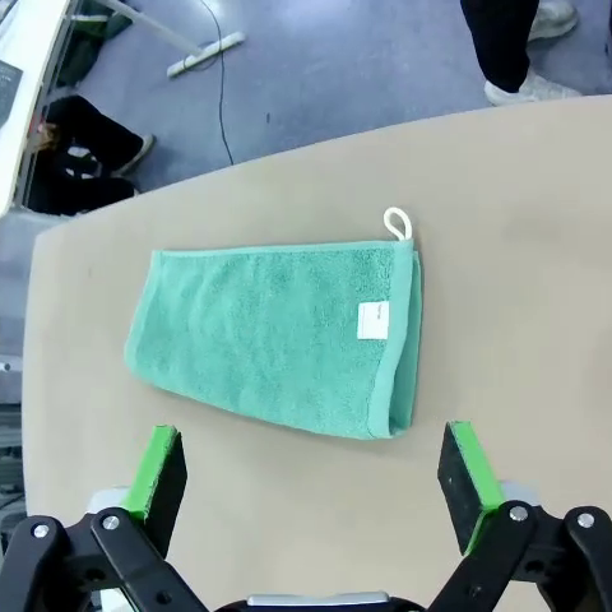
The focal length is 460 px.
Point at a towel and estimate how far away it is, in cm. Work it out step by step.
Position in the image: (283, 334)
Edge pixels: (268, 422), (278, 247)
Apparent size = sqrt((278 - 268)^2 + (422 - 247)^2) = 175 px
True size: about 17.3 cm
Distance from the camera = focal length * true size / apparent size = 460 * 17.3 / 175 = 45.5 cm
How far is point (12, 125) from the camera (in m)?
1.091
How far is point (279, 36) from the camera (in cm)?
174.1
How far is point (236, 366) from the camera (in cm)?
47.0
